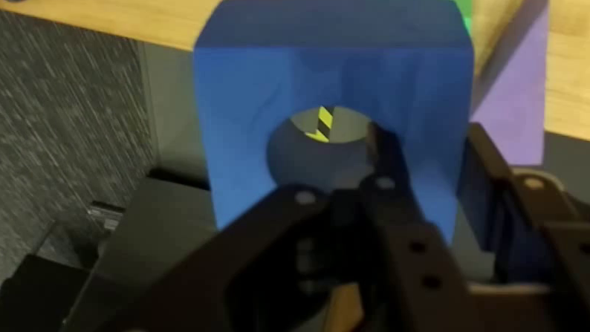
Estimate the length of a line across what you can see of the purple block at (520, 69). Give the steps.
True size ≈ 4.3 cm
Edges: (483, 68), (545, 70)
Size in pixels = sqrt((545 - 483)^2 + (70 - 68)^2) = 62 px
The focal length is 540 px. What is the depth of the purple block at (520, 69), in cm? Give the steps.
Distance from the camera = focal length * true size / size in pixels = 540 * 4.3 / 62 = 37.5 cm
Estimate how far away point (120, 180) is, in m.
2.582
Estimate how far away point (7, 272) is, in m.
3.817
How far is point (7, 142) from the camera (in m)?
2.565
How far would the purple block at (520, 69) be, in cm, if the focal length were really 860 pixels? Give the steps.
Distance from the camera = focal length * true size / size in pixels = 860 * 4.3 / 62 = 59.6 cm
